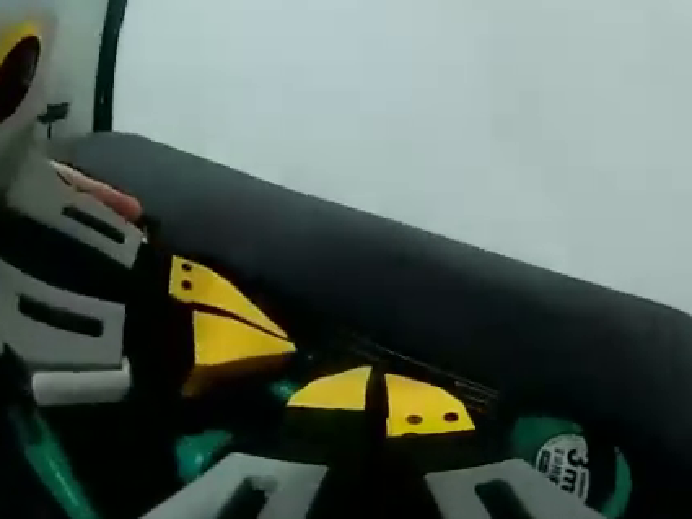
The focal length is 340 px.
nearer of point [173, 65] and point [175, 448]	Point [175, 448]
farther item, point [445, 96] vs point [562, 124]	Point [445, 96]
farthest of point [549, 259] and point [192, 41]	Point [192, 41]
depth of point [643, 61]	0.193 m
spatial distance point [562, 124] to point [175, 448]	0.370 m
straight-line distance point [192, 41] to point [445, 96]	0.461 m
